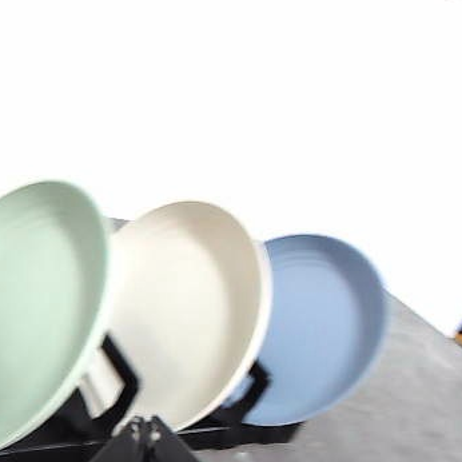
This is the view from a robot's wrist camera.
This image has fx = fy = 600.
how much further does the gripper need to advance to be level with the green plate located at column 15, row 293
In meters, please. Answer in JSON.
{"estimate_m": 0.300}

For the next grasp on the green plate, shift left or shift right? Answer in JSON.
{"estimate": "left"}

